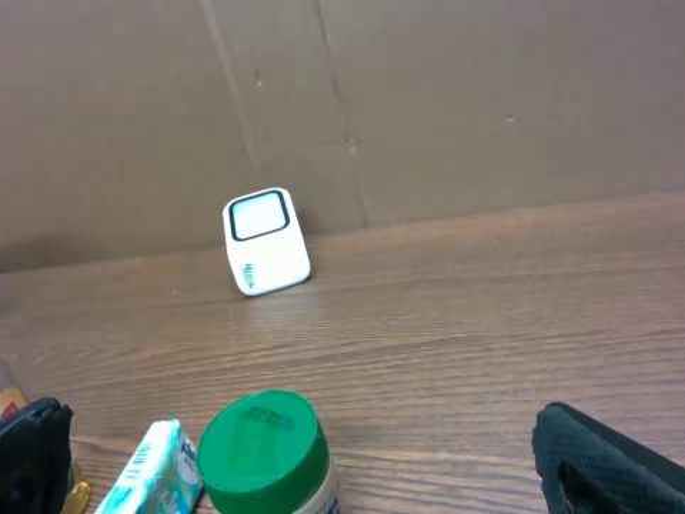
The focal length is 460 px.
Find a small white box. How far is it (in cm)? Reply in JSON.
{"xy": [264, 242], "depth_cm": 53.4}
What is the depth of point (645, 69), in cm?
48.1
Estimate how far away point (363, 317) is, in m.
0.46
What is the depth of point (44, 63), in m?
0.68
